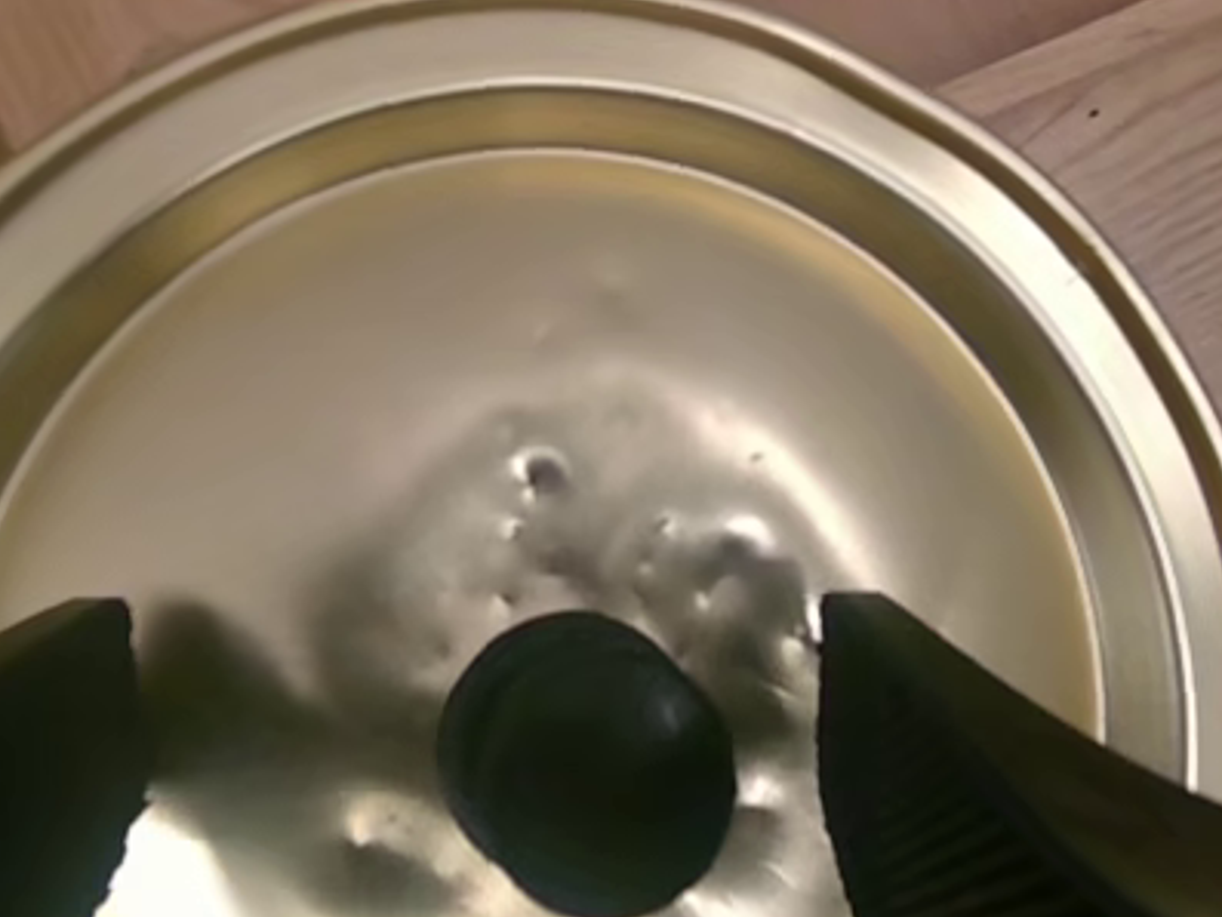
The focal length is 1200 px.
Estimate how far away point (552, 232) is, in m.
0.142
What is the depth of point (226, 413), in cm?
13.4
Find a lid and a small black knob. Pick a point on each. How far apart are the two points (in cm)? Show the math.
Lid: pixel (444, 315), depth ≈ 13.8 cm
Small black knob: pixel (580, 749), depth ≈ 10.5 cm
Offset in the image plane ≈ 4.2 cm
Depth offset = 13.8 - 10.5 = 3.3 cm
Straight-line distance = sqrt(offset in the image plane^2 + depth offset^2) = sqrt(4.2^2 + 3.3^2) = 5.3 cm
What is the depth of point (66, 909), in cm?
10.0
